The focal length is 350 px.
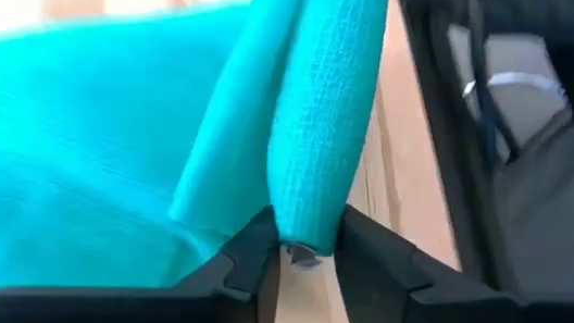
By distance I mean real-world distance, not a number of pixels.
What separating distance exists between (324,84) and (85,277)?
114mm

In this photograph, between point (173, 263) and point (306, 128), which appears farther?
point (173, 263)

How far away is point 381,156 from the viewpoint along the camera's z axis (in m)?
0.16

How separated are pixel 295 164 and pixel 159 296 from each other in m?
0.06

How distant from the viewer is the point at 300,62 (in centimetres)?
10.0

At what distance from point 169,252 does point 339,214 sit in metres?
0.08

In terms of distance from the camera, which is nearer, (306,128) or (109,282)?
(306,128)

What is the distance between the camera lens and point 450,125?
171 mm

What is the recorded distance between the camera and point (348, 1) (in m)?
0.10

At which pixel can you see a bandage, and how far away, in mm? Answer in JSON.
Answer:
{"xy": [316, 196], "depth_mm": 90}

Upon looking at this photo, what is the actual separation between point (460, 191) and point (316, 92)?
0.332ft

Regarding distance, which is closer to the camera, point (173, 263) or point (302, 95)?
point (302, 95)

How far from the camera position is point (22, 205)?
0.428 feet

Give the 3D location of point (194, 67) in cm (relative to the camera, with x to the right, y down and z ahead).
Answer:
(-4.2, -4.2, 15.5)

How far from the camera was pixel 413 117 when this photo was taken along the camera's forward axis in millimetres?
169

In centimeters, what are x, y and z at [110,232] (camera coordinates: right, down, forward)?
(-6.9, 2.8, 13.5)

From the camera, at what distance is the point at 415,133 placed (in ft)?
0.55

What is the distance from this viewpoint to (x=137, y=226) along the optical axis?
137mm
